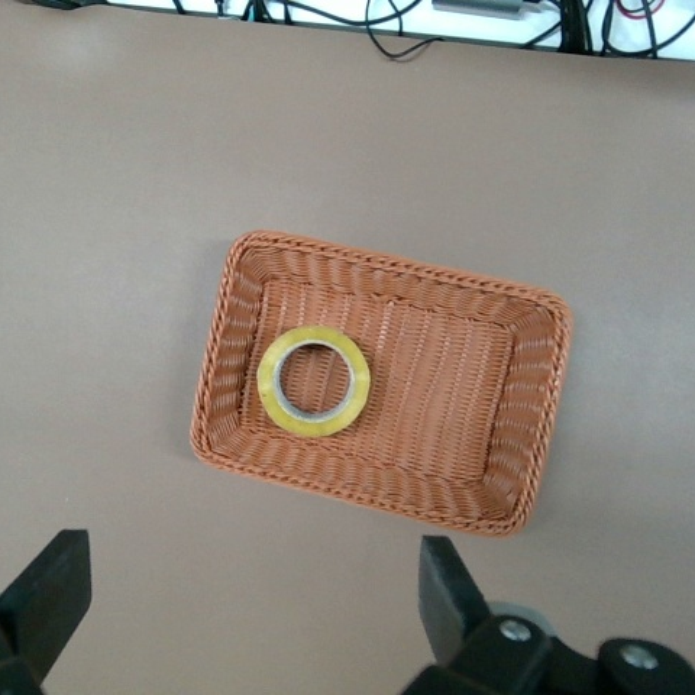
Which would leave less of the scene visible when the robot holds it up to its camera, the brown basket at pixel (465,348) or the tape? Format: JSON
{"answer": "the brown basket"}
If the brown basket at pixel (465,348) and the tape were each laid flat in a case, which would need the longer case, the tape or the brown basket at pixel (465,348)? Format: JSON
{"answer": "the brown basket"}
